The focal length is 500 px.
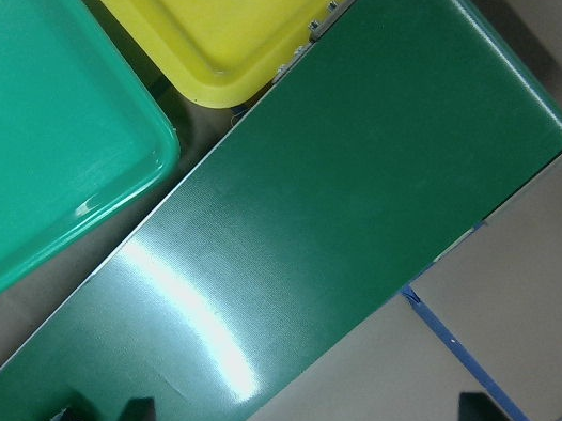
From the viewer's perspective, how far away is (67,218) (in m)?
0.379

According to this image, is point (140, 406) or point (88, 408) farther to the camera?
point (88, 408)

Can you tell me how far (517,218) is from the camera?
0.385 m

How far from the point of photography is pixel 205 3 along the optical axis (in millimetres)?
350

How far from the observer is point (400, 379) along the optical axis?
418 mm

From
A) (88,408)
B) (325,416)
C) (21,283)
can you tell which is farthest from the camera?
(325,416)

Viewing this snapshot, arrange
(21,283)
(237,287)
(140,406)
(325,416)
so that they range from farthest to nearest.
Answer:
(325,416) → (21,283) → (237,287) → (140,406)

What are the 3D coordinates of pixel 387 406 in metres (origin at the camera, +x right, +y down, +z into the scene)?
(0.091, 0.168, 0.424)

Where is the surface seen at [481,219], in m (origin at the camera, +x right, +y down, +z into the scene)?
(0.124, 0.006, 0.311)

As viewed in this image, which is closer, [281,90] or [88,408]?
[281,90]

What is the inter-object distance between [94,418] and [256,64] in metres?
0.273

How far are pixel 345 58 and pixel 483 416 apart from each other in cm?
21.8

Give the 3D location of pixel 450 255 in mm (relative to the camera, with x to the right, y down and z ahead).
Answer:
(133, 36, 392)

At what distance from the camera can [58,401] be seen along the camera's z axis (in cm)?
34.5

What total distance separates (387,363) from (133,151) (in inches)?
10.54

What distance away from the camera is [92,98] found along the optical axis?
363 mm

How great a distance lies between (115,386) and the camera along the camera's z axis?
342 millimetres

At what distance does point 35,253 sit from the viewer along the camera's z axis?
368 mm

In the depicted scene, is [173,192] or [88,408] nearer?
[173,192]

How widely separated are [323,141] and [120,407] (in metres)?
0.233

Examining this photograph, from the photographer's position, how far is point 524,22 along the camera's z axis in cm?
35.3

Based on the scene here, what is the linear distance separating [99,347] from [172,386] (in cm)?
5.7

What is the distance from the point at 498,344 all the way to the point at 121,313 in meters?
0.300
